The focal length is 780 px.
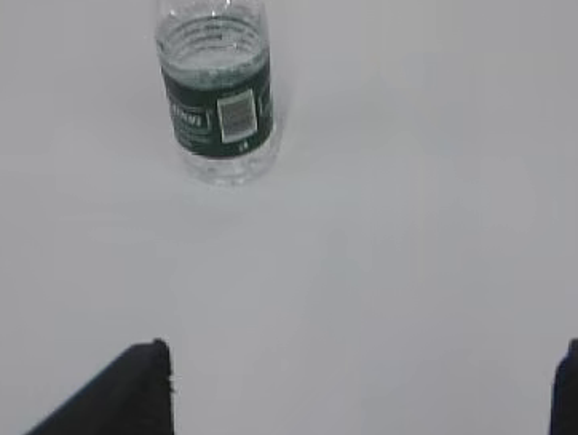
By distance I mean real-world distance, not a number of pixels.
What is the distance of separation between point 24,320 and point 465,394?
226 millimetres

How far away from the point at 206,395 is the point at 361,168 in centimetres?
17.1

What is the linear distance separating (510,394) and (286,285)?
129 millimetres

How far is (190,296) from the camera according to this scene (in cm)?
42.4

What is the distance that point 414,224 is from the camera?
0.448 meters

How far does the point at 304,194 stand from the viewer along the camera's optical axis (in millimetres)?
467

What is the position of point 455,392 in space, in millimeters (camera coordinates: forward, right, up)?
(378, 81, -85)

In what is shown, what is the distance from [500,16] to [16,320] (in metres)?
0.387

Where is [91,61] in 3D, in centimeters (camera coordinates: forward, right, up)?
(54.8, -13.3, 10.6)

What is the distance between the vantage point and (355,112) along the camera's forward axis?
20.08 inches

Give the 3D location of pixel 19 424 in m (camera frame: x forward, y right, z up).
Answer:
(0.380, -0.123, -0.095)

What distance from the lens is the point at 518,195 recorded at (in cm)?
45.7

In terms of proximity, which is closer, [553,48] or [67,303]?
[67,303]

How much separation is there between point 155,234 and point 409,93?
0.633 feet

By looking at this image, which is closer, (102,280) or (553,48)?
(102,280)

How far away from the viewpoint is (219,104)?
0.420 m

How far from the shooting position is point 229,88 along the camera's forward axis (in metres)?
0.413

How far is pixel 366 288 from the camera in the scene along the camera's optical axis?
42.0cm

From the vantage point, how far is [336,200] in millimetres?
462

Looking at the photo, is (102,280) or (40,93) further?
(40,93)

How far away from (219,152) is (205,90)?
0.047m
